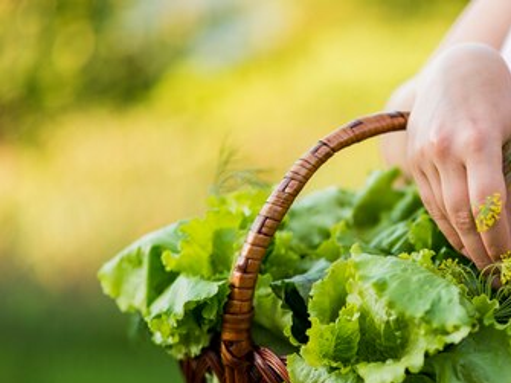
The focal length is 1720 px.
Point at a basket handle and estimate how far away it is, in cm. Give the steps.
Location: (276, 215)
Edge pixels: (221, 353), (371, 115)
Size in the image = √((371 − 221)² + (353 − 115)²) = 281 px
Actual size ≈ 17.1 cm
Depth = focal length × actual size / size in the image = 1720 × 17.1 / 281 = 104.7 cm
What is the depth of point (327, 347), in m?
1.00
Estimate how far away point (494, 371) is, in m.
0.98
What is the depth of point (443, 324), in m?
0.97
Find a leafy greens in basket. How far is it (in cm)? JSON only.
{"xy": [424, 318], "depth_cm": 97.0}
